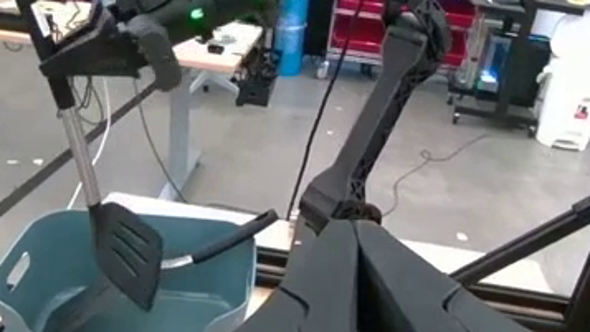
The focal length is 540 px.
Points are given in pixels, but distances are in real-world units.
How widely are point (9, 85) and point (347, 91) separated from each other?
8.074 ft

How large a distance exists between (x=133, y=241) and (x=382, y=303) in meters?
0.531

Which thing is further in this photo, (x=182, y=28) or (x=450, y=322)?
(x=182, y=28)

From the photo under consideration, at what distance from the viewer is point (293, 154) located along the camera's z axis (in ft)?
10.528

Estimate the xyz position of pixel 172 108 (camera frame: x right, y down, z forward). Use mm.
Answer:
(-579, -275, 2542)

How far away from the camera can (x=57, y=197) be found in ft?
8.233

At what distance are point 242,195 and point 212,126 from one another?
84.3 cm

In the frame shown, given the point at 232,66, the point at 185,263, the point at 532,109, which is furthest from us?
the point at 532,109

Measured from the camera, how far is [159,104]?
3.565 metres

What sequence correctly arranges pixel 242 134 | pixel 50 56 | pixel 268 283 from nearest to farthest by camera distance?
1. pixel 50 56
2. pixel 268 283
3. pixel 242 134

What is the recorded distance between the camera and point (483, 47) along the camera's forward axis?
397.1cm

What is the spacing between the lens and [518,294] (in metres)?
0.798

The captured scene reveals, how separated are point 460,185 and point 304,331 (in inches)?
124.38

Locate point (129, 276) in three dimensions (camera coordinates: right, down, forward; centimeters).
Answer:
(-17.2, 11.5, 56.1)

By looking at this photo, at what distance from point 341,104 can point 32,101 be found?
2128 millimetres

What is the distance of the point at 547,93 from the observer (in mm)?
3553

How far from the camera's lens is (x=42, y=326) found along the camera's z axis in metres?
0.643

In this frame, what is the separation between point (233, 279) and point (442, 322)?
0.649 metres

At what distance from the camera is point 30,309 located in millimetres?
630

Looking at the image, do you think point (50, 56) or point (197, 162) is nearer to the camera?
point (50, 56)

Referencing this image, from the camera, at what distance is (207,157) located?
3023 millimetres

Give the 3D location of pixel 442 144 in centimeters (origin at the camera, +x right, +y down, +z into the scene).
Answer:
(99.2, -14.6, 358.9)

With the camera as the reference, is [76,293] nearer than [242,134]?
Yes
